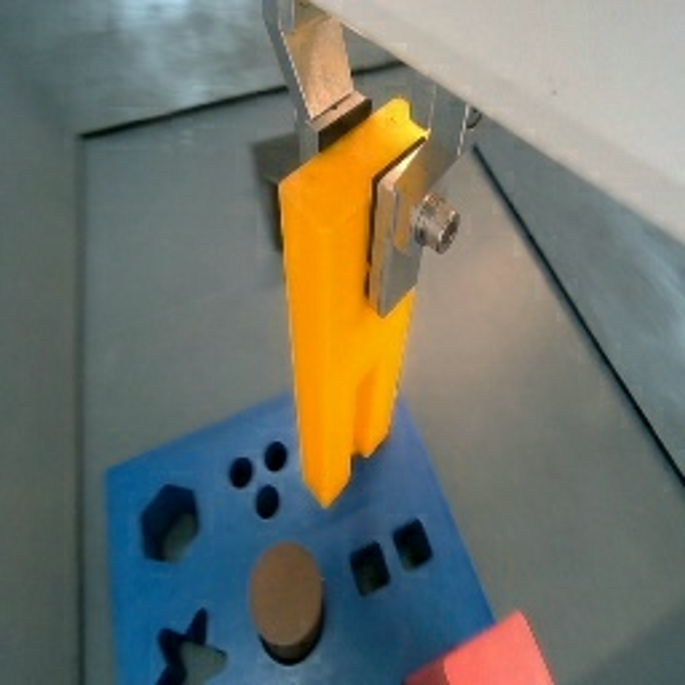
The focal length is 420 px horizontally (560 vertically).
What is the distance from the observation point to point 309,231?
121 mm

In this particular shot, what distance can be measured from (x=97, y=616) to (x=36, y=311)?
215 mm

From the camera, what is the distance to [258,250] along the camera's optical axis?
0.472 m

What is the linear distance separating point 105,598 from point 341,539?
0.607ft

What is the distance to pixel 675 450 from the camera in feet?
1.203

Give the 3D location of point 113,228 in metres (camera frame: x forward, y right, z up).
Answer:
(0.482, -0.256, 0.101)

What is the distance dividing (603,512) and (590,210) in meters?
0.240

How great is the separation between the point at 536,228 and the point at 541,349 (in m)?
0.121

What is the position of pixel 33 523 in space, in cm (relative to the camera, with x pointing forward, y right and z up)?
(30.7, -22.3, -9.9)

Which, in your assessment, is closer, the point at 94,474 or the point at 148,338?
the point at 94,474

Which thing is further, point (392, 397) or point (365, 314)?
point (392, 397)

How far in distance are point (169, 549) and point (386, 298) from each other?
0.898ft

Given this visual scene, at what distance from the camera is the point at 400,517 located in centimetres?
29.8

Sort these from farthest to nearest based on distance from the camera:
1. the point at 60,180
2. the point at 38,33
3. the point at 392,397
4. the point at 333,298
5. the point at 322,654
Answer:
the point at 38,33 → the point at 60,180 → the point at 322,654 → the point at 392,397 → the point at 333,298

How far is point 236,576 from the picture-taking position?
0.278 m

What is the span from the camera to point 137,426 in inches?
14.84

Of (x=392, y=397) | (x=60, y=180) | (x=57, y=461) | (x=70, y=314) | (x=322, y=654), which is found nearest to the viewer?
(x=392, y=397)

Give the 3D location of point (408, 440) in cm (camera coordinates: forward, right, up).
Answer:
(32.4, 5.7, -5.5)

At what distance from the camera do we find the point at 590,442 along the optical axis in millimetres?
380

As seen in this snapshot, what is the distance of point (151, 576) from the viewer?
27.7cm

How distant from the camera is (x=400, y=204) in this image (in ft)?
0.382

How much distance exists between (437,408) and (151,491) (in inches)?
9.79

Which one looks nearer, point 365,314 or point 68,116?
point 365,314
